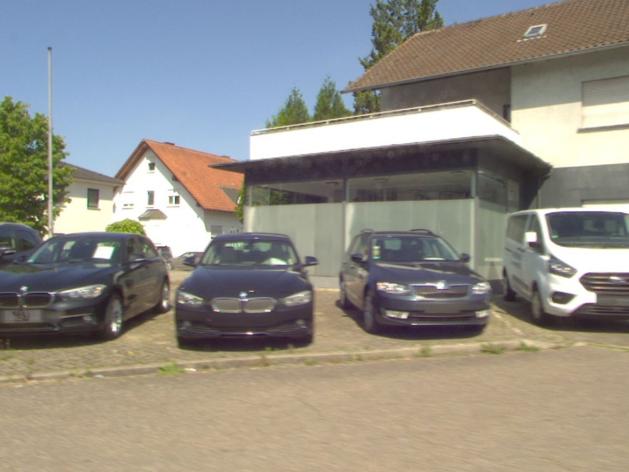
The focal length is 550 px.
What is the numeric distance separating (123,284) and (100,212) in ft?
104

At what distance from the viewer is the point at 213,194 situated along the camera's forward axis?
1825 inches

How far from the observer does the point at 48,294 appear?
6.95 metres

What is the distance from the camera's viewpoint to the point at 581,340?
26.0 ft

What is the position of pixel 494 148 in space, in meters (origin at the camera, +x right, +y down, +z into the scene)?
(4.25, -1.99, 12.92)

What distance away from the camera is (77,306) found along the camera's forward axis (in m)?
6.83

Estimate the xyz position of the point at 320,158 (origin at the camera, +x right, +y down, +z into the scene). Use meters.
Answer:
(0.17, -2.03, 15.04)

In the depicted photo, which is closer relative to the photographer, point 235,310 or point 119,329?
point 235,310

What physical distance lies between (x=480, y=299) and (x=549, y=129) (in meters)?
10.5

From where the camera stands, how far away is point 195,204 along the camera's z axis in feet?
147

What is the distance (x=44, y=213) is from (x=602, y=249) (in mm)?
15838

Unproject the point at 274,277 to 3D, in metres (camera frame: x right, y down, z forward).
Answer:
(-0.51, 0.52, 7.11)

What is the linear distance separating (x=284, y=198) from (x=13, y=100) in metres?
9.54

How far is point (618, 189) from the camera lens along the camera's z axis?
48.9 ft

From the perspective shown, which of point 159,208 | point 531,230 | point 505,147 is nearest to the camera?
point 531,230

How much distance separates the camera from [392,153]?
13.9 meters

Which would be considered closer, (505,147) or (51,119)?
(505,147)

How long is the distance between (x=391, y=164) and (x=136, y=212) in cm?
3785

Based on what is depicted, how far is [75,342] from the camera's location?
7.31m

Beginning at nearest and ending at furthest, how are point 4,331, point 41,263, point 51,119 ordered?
point 4,331
point 41,263
point 51,119

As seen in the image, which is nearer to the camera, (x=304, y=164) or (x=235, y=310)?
(x=235, y=310)

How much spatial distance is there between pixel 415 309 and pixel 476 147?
6.83 meters

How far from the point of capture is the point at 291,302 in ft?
22.5
